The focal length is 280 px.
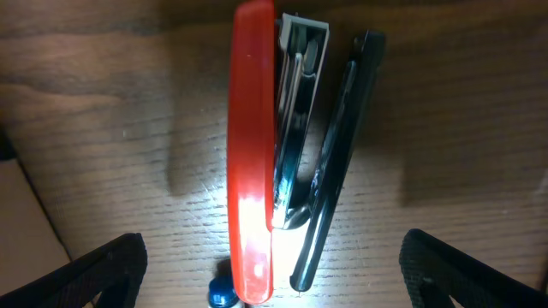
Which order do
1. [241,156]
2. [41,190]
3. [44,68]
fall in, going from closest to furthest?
1. [241,156]
2. [44,68]
3. [41,190]

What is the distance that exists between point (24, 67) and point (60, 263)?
0.282ft

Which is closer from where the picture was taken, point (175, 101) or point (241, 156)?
point (241, 156)

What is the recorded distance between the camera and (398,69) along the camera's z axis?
0.292ft

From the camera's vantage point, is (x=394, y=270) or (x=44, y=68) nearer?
(x=44, y=68)

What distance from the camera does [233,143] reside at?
7.8 centimetres

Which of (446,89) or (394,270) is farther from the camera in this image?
(394,270)

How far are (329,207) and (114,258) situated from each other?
66 millimetres

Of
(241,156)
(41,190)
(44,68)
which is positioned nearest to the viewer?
(241,156)

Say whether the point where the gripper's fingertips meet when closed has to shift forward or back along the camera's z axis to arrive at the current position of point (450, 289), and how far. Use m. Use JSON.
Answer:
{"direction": "back", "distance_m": 0.024}

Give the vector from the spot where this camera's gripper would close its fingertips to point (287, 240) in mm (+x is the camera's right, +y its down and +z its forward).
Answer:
(7, 3, 23)

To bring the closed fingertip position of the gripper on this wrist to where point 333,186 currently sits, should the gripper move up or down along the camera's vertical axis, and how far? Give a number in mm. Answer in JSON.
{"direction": "up", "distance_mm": 24}

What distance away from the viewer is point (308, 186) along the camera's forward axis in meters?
0.107

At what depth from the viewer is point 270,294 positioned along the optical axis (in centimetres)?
10.1

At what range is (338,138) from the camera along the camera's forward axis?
0.282ft

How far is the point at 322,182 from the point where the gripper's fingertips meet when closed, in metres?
0.030

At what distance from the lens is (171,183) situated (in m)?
0.113

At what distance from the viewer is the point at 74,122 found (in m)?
0.106

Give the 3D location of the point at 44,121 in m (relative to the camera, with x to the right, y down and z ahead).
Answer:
(-0.088, -0.012, 0.106)

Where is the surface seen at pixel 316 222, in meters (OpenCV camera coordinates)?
(0.015, 0.024, 0.094)

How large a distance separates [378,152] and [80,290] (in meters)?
0.097

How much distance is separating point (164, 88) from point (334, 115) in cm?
5.9

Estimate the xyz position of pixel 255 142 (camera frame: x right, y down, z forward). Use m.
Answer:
(-0.004, -0.003, 0.077)

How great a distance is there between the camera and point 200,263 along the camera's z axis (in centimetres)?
12.8

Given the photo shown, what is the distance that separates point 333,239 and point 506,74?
84mm

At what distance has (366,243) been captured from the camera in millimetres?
116
